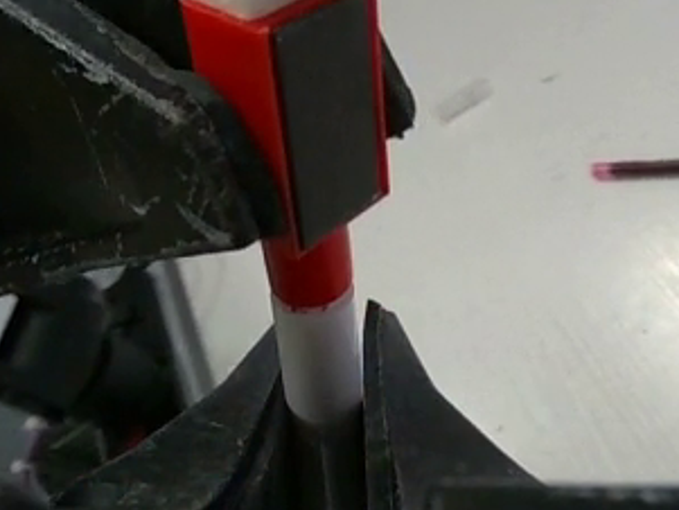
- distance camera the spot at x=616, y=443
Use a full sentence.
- In this image, the depth of the spot at x=616, y=443 is roughly 47.4 centimeters.
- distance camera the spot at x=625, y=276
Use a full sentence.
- In this image, the depth of the spot at x=625, y=276 is roughly 51.1 centimeters.
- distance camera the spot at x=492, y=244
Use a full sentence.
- In this image, the depth of the spot at x=492, y=244 is roughly 56.5 centimeters.
